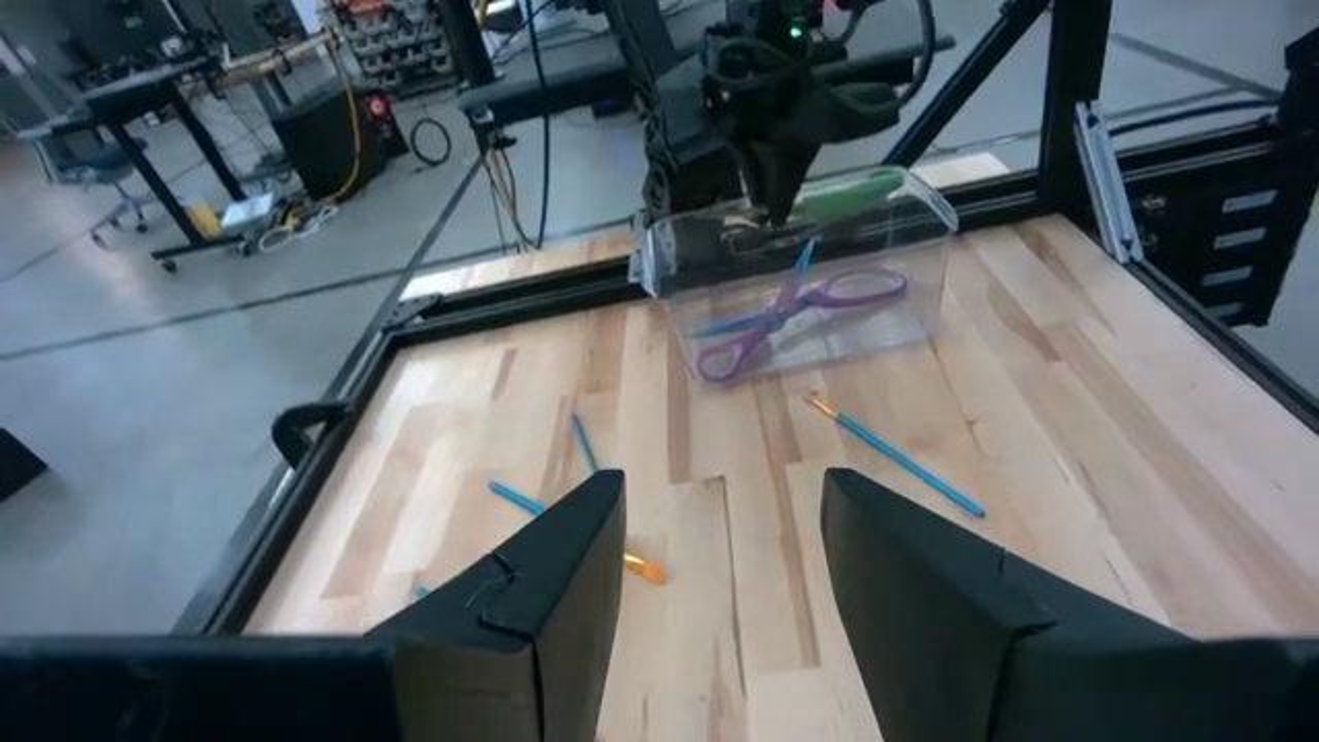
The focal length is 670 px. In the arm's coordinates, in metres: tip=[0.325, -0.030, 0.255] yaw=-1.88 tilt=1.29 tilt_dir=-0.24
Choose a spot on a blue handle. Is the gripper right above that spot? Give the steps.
Blue handle: at (850, 423)
Spot straight below the gripper: below the image
Offset right in the image: about 0.068 m
Offset up in the image: about 0.306 m
Image right, in the arm's axes = (cos(yaw), sin(yaw)) = (cos(-1.88), sin(-1.88)) = (-0.304, -0.953)
Image up, in the arm's axes = (-sin(yaw), cos(yaw)) = (0.953, -0.304)
Move = offset right * image right + offset up * image up = 0.068 * (-0.304, -0.953) + 0.306 * (0.953, -0.304) = (0.271, -0.158) m
New position = tip + move = (0.325, -0.030) + (0.271, -0.158) = (0.596, -0.188) m
Length of the move = sqrt(0.271^2 + (-0.158)^2) = 0.314 m
Lined up (within 0.02 m)? 0.314 >= 0.02, so no
